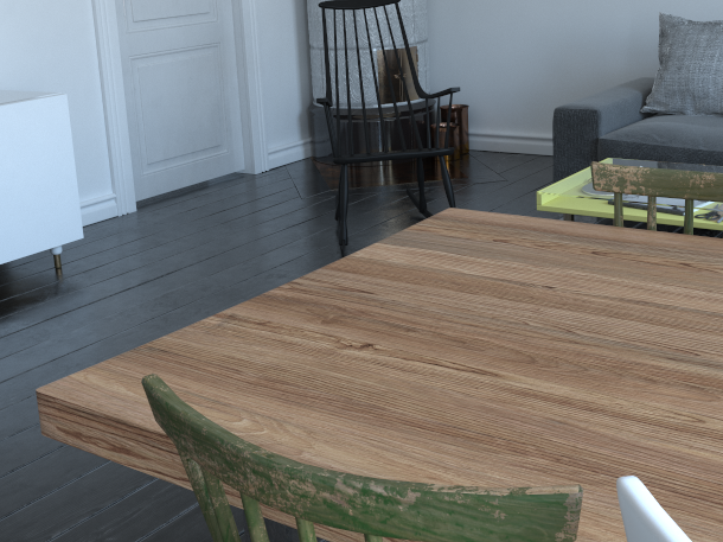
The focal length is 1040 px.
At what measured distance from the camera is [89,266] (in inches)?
172

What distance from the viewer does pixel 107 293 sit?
4002 mm

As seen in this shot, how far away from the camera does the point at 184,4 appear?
17.9 ft

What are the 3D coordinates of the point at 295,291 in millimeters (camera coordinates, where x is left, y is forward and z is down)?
(104, 1652, 31)

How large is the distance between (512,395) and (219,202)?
4252mm

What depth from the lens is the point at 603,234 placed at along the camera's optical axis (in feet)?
6.08

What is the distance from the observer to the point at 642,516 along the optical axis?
0.75 metres

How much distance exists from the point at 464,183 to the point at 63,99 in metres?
2.21

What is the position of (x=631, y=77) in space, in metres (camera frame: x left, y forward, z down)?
(-1.46, 5.65, -1.05)

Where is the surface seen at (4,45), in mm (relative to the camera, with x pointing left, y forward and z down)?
(1592, 4527, -1001)

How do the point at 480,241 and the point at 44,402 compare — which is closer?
the point at 44,402

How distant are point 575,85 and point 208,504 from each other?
202 inches

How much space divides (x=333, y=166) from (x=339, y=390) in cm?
486

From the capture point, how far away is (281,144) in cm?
618

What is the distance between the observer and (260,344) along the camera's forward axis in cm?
143

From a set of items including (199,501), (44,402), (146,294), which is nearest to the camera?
(199,501)

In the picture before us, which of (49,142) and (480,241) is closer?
(480,241)

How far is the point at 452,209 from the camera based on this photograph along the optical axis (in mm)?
2073

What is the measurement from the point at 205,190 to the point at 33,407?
276cm

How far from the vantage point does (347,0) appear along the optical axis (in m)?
4.84

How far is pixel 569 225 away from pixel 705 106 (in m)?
3.14

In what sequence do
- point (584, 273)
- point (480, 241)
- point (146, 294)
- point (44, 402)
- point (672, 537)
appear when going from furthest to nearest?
1. point (146, 294)
2. point (480, 241)
3. point (584, 273)
4. point (44, 402)
5. point (672, 537)
